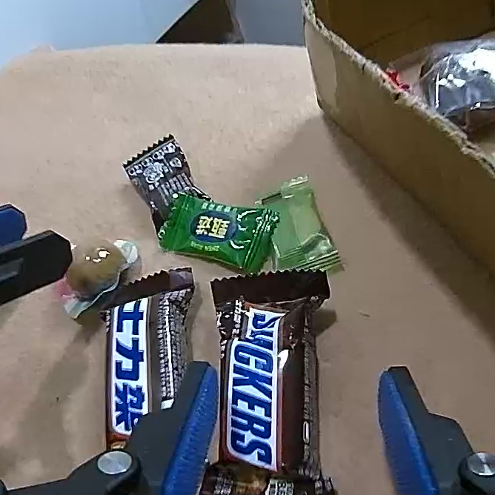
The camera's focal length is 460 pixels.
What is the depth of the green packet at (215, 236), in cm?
18.9
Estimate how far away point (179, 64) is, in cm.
25.7
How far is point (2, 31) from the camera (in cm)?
33.0
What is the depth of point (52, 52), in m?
0.319
